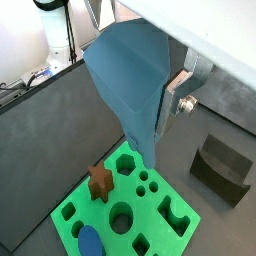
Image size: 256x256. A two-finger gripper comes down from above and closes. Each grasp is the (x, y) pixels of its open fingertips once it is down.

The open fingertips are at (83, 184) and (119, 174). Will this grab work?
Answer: Yes

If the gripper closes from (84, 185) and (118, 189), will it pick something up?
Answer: Yes

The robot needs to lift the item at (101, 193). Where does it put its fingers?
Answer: [[85, 191], [116, 177]]

